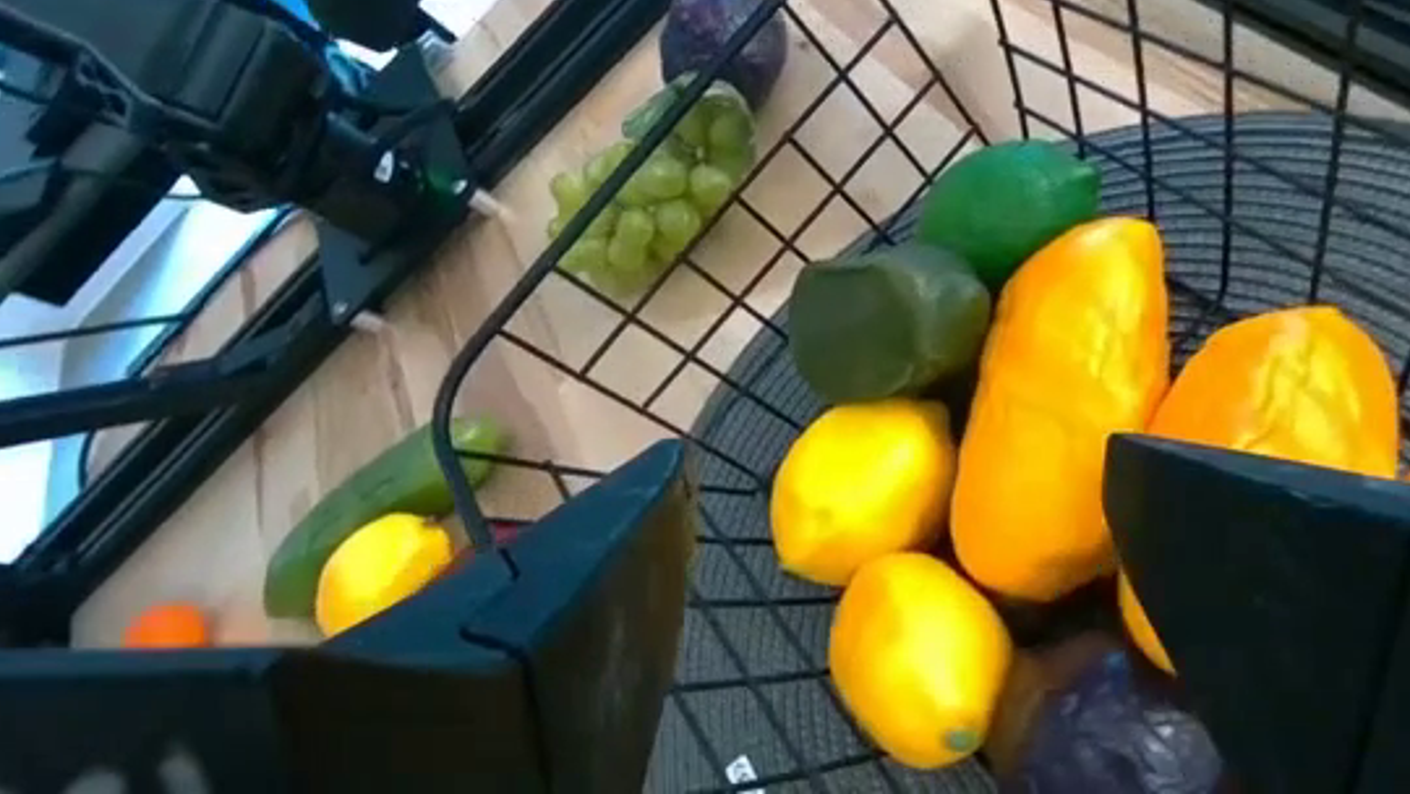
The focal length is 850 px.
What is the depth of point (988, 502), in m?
0.235
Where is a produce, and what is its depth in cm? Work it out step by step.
Pixel: (923, 646)
Edges: (850, 591), (986, 728)
Apparent size = √((986 - 850)² + (728 - 591)²) = 193 px
Physical size ≈ 5.1 cm
Distance from the camera = focal length × physical size / apparent size = 850 × 5.1 / 193 = 22.5 cm
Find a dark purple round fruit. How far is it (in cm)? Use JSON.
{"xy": [708, 14], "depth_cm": 39.0}
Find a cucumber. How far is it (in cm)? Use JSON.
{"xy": [395, 484], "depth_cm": 39.1}
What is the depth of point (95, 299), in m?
0.790
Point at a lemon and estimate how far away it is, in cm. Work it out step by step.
Pixel: (865, 479)
Edges: (862, 403), (862, 562)
Apparent size = 562 - 403 = 159 px
Physical size ≈ 4.9 cm
Distance from the camera = focal length × physical size / apparent size = 850 × 4.9 / 159 = 26.2 cm
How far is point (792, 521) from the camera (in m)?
0.266
